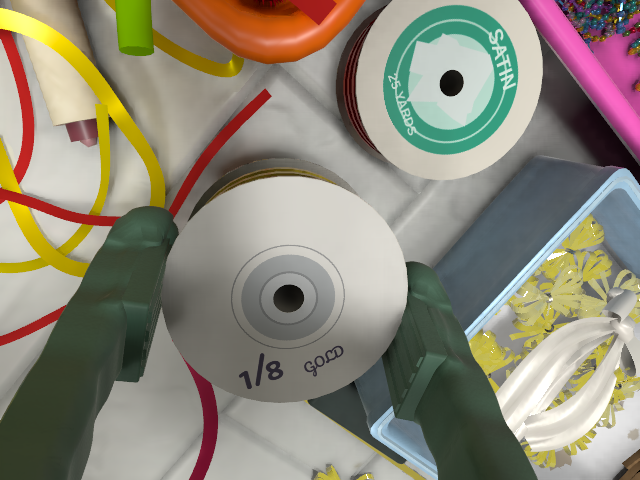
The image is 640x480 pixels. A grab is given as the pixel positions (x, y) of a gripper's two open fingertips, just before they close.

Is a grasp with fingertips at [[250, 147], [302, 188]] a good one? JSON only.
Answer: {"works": false, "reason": "misses"}

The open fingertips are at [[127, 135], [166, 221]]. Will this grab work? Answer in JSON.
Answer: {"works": false, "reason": "slips"}

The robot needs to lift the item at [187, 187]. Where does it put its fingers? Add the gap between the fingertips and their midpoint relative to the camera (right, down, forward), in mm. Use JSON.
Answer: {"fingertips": [[179, 130], [239, 176]], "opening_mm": 27, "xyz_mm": [-41, -32, 170]}

